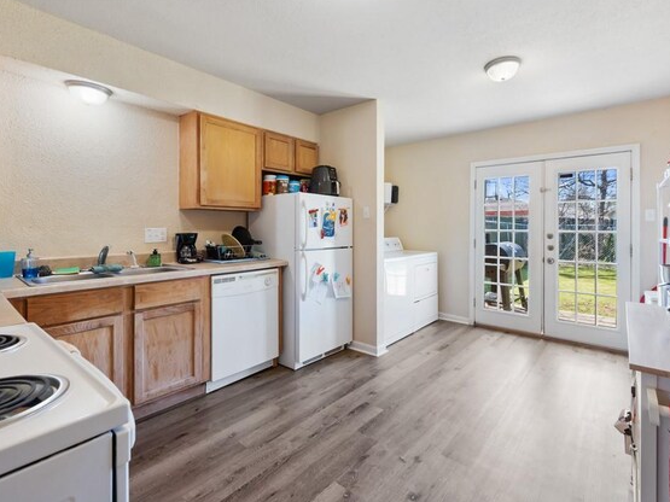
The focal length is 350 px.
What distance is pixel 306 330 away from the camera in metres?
2.90

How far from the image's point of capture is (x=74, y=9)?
76.4 inches

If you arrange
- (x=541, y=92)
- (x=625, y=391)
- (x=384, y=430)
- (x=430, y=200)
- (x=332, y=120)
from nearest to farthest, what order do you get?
(x=384, y=430), (x=625, y=391), (x=541, y=92), (x=332, y=120), (x=430, y=200)

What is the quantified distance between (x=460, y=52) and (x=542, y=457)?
2483mm

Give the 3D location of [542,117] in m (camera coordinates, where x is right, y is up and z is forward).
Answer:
(2.18, 1.40, 3.59)

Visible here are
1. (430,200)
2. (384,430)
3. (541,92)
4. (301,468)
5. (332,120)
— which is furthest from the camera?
(430,200)

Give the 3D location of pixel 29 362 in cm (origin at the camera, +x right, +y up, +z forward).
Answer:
(-72, -26, 83)

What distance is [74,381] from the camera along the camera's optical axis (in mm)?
727

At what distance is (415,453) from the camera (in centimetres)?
182

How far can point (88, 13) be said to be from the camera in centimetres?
198

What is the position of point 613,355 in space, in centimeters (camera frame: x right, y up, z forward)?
(260, -97, 318)

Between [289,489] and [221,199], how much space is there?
6.77 feet

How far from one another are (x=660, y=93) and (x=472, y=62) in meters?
1.88

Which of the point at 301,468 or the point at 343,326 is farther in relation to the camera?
the point at 343,326

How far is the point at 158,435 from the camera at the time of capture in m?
1.98

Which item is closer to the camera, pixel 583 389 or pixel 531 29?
pixel 531 29

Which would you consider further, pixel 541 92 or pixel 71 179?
pixel 541 92

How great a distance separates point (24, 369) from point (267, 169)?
2572mm

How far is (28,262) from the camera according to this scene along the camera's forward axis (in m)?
2.06

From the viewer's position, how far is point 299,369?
2.89 m

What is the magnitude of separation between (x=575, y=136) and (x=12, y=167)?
461 centimetres

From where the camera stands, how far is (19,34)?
1915 millimetres

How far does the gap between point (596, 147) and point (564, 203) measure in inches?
23.0
